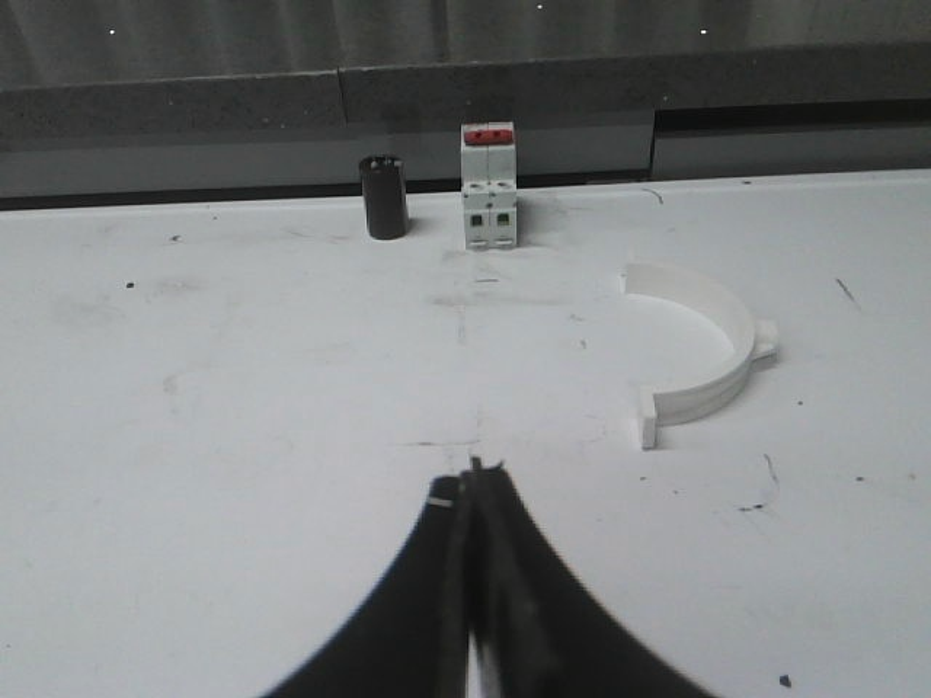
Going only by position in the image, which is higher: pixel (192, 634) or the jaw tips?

In the image, the jaw tips appear higher than pixel (192, 634).

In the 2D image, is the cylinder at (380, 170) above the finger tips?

Yes.

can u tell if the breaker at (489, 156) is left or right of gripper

Confirmed: right.

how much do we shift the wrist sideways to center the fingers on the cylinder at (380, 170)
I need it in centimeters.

Just about 5.9 centimeters left.

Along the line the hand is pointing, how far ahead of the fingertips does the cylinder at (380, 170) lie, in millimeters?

Approx. 386 millimeters.

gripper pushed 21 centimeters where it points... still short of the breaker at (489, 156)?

Yes.

